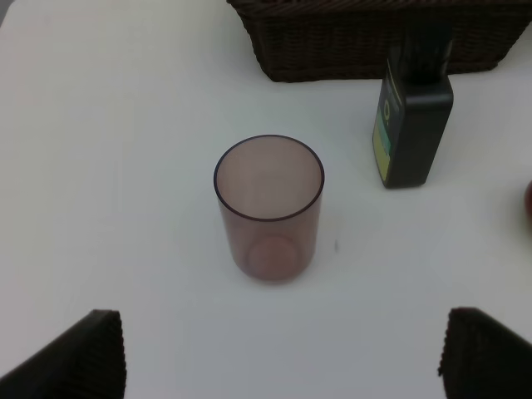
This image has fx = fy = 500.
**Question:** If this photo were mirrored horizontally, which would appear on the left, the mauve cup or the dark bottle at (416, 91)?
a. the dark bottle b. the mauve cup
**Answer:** a.

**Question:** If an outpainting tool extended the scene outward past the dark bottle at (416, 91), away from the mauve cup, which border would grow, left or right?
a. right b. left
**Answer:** a.

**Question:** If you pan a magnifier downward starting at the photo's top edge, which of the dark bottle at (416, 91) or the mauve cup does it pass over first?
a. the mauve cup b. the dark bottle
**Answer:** b.

